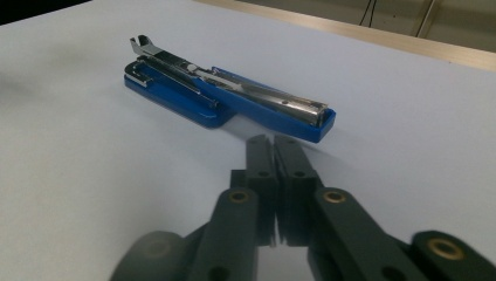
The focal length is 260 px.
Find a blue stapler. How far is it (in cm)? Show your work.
Pixel: (207, 94)
Edge pixels: (215, 126), (234, 75)
Size in the image = sqrt((234 - 215)^2 + (126 - 75)^2) = 54 px
True size: about 4.4 cm
Distance from the camera = focal length * true size / size in the image = 260 * 4.4 / 54 = 21.2 cm
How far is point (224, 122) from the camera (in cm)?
21.0
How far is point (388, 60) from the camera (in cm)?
27.6
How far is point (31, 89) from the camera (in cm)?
26.7
